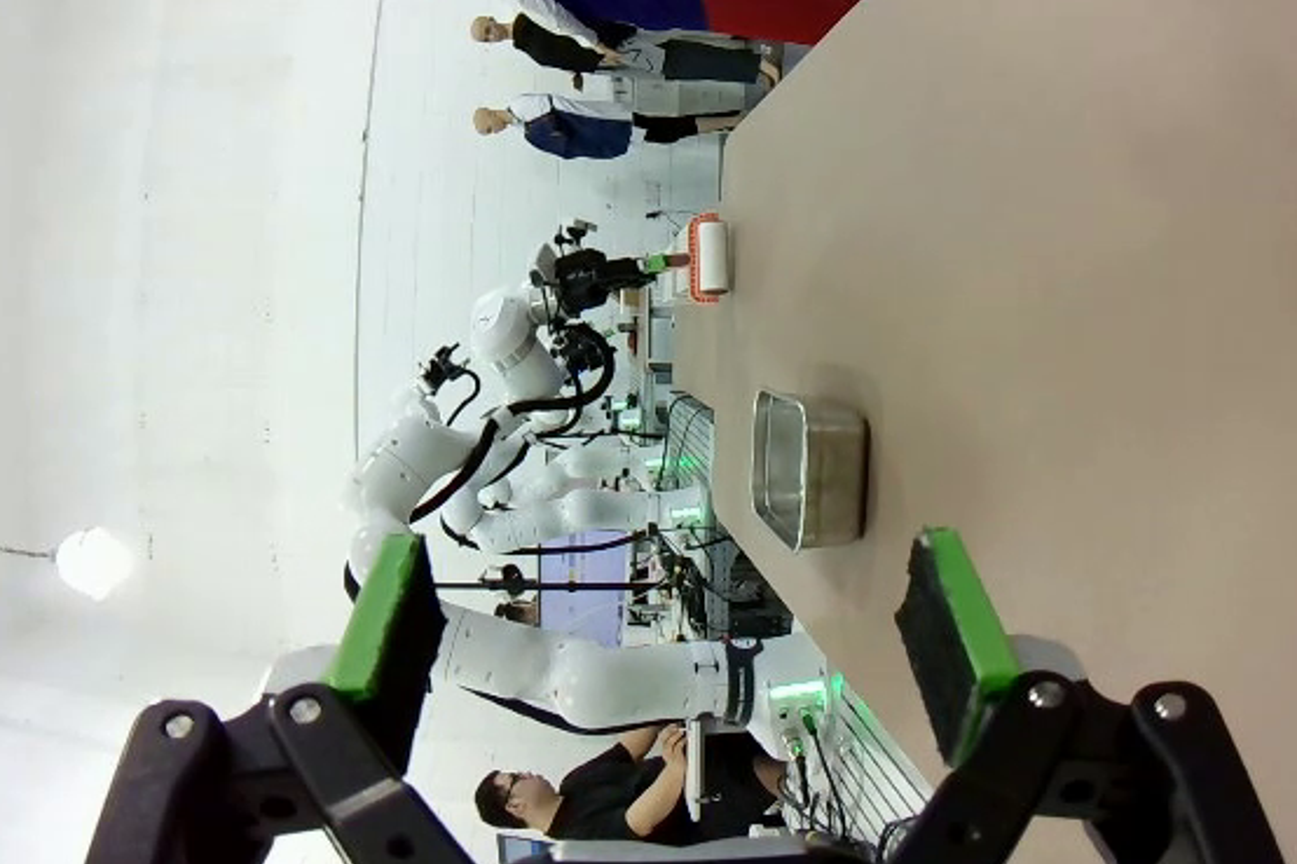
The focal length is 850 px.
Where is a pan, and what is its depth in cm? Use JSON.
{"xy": [811, 469], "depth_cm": 64.2}
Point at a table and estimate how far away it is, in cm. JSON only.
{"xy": [1150, 223], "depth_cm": 33.6}
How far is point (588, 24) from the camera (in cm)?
238.6
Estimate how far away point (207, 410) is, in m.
4.069
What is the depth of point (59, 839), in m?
2.616
